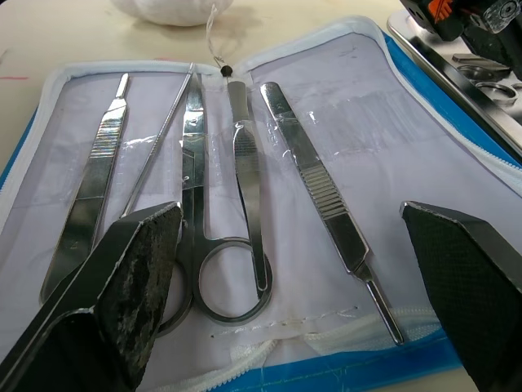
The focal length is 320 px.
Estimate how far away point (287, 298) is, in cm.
9.0
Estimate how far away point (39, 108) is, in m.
0.136
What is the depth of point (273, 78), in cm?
16.0
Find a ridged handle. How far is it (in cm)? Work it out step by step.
Location: (321, 205)
Edge pixels: (321, 219), (347, 206)
Apparent span = sqrt((347 - 321)**2 + (219 - 206)**2) = 29 px
Actual span ~ 1.0 cm
Distance from the camera = focal length * actual span / apparent span = 320 * 1.0 / 29 = 11.0 cm
